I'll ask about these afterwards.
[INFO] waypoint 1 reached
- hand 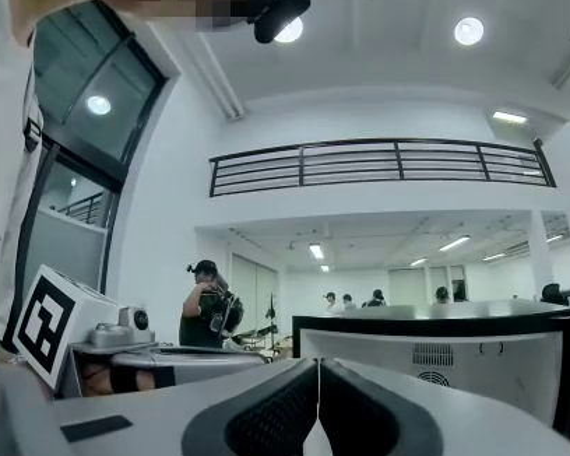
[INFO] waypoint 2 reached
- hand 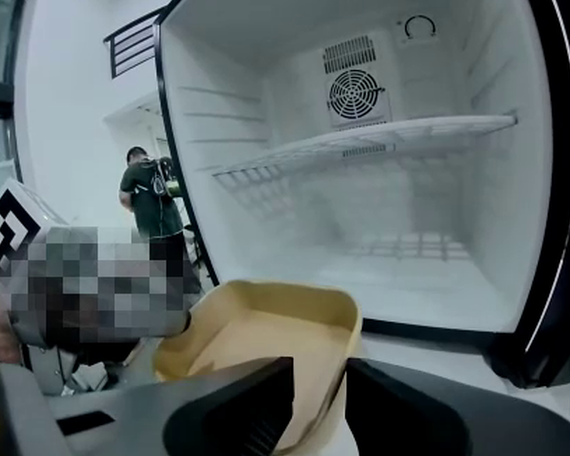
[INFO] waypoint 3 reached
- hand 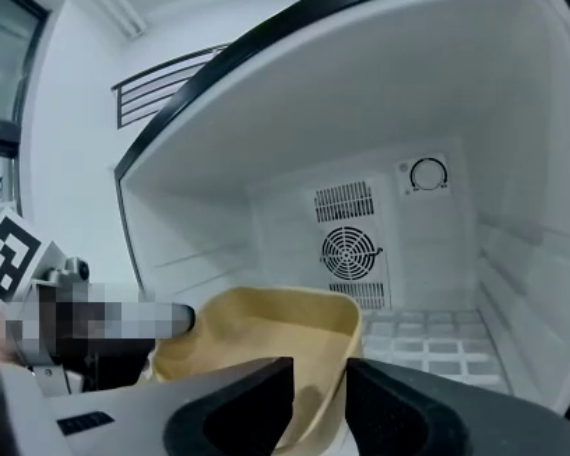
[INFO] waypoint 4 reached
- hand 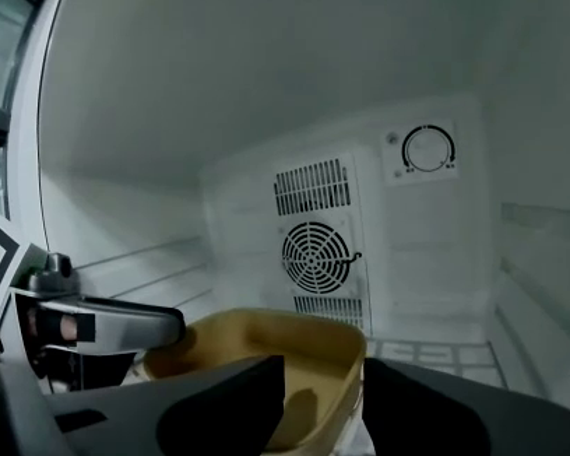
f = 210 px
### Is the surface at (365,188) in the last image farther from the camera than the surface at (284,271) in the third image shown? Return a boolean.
False

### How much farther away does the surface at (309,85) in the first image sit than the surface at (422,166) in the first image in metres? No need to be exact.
0.7 m

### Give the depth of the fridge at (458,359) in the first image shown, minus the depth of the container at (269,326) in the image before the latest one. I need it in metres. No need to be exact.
0.1 m

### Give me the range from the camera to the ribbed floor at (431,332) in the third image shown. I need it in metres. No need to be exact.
0.2 m

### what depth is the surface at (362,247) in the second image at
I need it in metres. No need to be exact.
0.3 m

